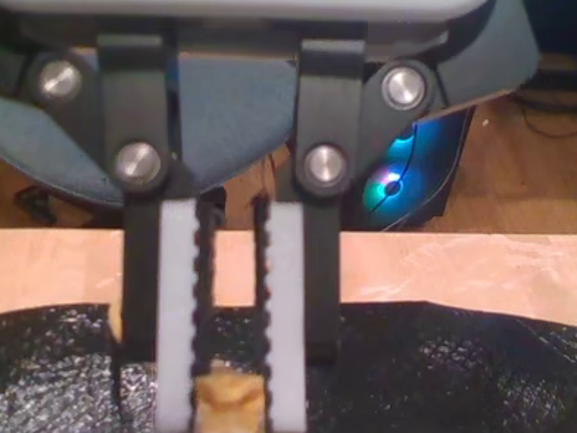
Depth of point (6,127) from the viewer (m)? roughly 1.353m
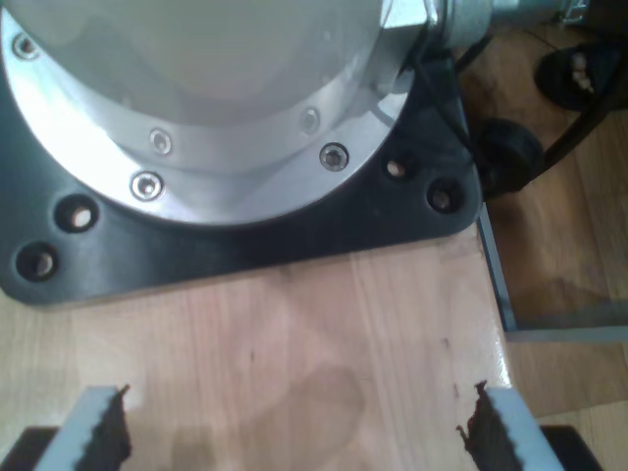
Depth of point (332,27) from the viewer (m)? roughly 0.127m
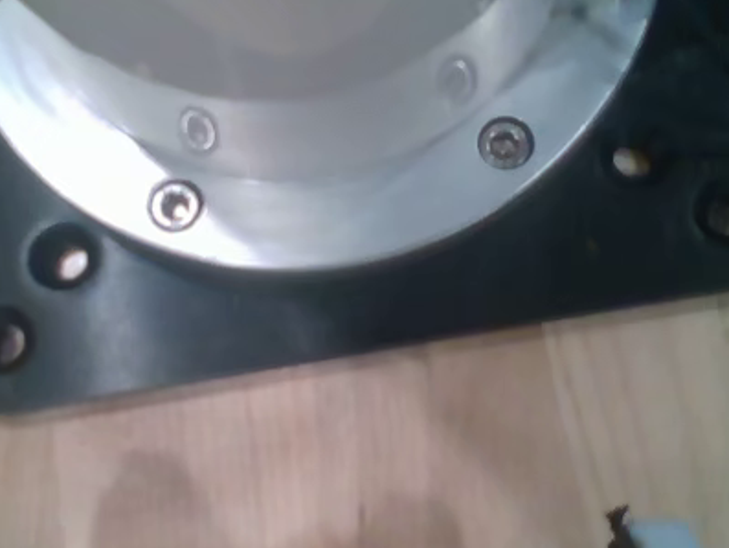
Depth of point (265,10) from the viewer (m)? roughly 0.127m
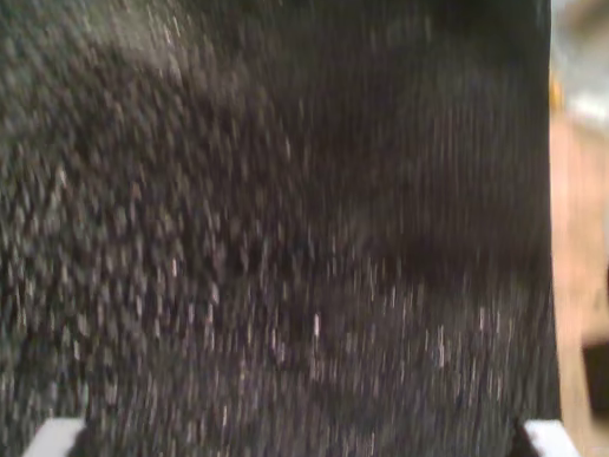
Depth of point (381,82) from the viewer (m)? roughly 0.474m
